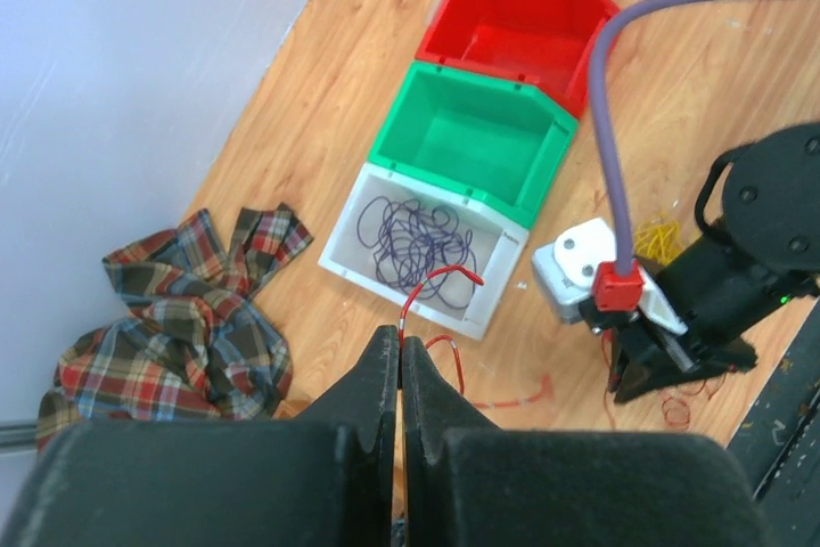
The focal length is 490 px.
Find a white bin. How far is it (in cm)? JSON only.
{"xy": [359, 261], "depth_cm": 54.3}
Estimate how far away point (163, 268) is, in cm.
66.4
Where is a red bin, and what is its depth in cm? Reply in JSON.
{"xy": [523, 40], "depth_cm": 56.3}
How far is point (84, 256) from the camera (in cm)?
62.9
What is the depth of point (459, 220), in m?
0.543
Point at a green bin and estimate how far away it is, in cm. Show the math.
Position in the image: (476, 133)
Opposite edges: (395, 100), (558, 169)
Size in the image = sqrt((558 - 395)^2 + (169 - 100)^2) = 177 px
Real size: about 18.3 cm
Distance = focal length * real size / size in the image = 490 * 18.3 / 177 = 50.7 cm
